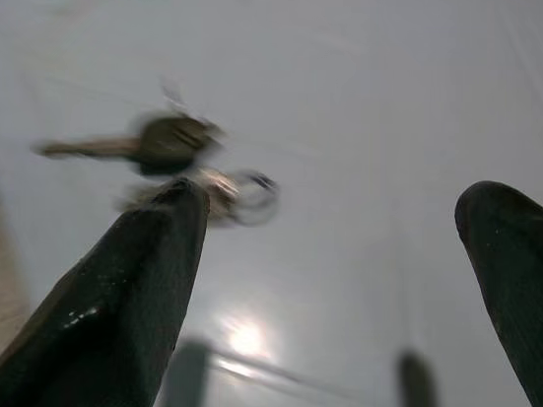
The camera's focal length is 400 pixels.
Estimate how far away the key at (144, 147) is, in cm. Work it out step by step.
Actual span ≈ 7.9 cm
Opposite edges: (46, 156), (213, 141)
Span in the image = √((213 − 46)² + (156 − 141)²) = 168 px
Depth = focal length × actual span / span in the image = 400 × 7.9 / 168 = 18.8 cm
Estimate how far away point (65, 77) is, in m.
0.230
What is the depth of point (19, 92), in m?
0.218
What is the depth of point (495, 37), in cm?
33.0
